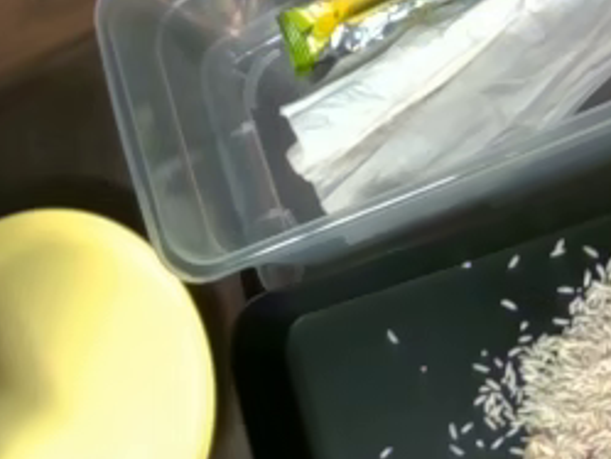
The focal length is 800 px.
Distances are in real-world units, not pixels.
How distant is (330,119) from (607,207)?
121 millimetres

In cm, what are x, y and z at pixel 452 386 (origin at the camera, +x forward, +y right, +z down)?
(34.7, 6.2, 6.6)

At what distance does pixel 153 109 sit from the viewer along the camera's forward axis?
311 millimetres

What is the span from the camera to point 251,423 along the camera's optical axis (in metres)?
0.361

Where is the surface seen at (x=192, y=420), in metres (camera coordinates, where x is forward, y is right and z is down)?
(0.384, -0.054, 0.091)

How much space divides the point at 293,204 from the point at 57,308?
0.147m

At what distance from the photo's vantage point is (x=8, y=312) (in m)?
0.435

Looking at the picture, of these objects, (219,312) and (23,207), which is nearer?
(219,312)

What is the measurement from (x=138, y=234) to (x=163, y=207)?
12.4 cm

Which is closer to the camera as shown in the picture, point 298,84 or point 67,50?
point 298,84

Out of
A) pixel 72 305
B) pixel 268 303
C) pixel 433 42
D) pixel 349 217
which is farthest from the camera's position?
pixel 72 305

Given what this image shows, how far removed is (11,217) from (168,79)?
152mm

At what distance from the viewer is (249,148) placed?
15.11 inches

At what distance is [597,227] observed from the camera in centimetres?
33.2

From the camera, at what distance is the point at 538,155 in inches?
11.38

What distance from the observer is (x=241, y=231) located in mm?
367

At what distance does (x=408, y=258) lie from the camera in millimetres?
356

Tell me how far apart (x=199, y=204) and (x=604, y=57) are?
175mm

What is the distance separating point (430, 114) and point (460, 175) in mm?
61

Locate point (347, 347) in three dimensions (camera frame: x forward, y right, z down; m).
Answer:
(0.367, 0.018, 0.053)

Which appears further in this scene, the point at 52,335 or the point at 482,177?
the point at 52,335

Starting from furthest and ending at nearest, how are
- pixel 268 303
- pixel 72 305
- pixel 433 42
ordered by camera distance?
pixel 72 305 > pixel 268 303 > pixel 433 42

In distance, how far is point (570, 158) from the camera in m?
0.318
